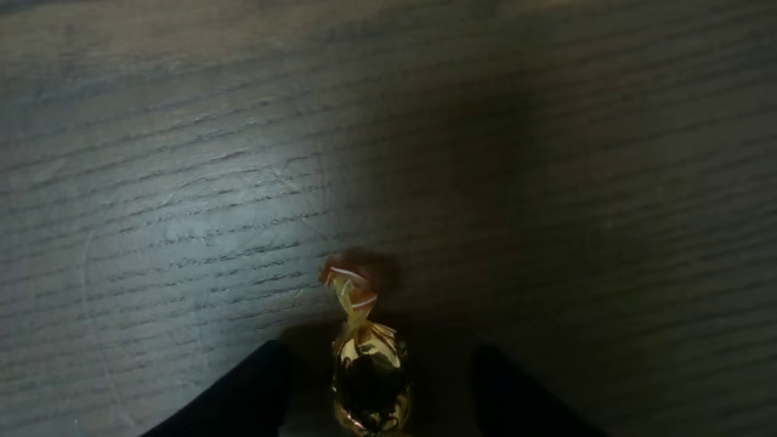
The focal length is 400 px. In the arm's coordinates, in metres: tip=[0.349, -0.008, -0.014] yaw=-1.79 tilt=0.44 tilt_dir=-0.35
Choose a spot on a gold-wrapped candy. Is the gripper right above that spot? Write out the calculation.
Gold-wrapped candy: at (370, 380)
Where the gripper would land: (387, 344)
Gap right in the picture ≈ -0.003 m
Gap up in the picture ≈ -0.004 m
Picture right, in the arm's axes = (cos(yaw), sin(yaw)) = (cos(-1.79), sin(-1.79)) = (-0.217, -0.976)
Picture up, in the arm's axes = (-sin(yaw), cos(yaw)) = (0.976, -0.217)
Move = gap right × picture right + gap up × picture up = -0.003 × (-0.217, -0.976) + (-0.004) × (0.976, -0.217) = (-0.003, 0.004) m
Target = tip + move = (0.349, -0.008) + (-0.003, 0.004) = (0.346, -0.004) m
Length of the move = √((-0.003)² + 0.004²) = 0.005 m
Lined up (within 0.02 m)? 0.005 < 0.02, so yes
